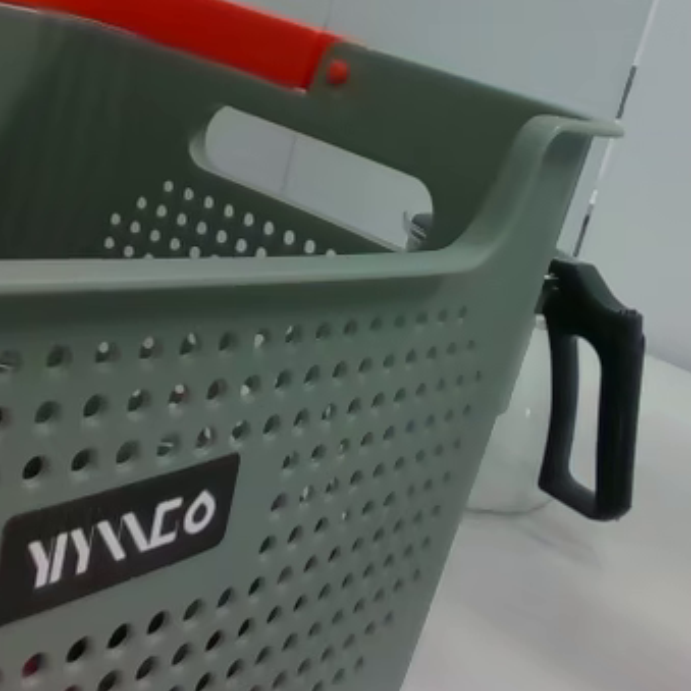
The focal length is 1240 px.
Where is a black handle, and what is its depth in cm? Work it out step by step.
Position in the image: (581, 306)
Opposite edges: (588, 516), (594, 268)
Apparent span = sqrt((594 - 588)^2 + (516 - 268)^2) = 248 px
True span ≈ 10.9 cm
Distance from the camera = focal length * true span / apparent span = 1240 * 10.9 / 248 = 54.5 cm
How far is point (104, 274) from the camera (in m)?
0.205
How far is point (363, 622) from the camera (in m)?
0.332
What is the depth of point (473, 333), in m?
0.328
